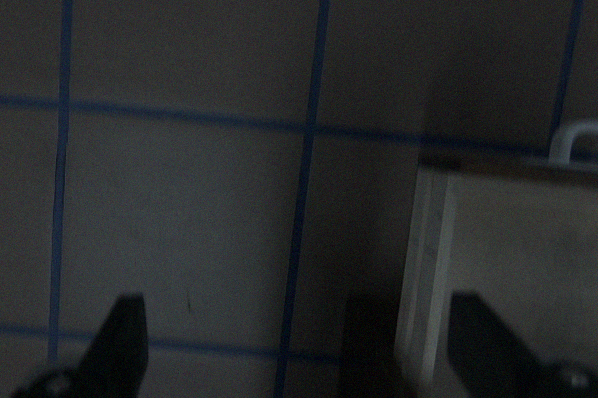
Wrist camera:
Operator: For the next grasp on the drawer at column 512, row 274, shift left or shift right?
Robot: right
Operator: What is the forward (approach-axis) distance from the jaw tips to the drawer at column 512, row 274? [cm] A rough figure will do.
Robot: 22
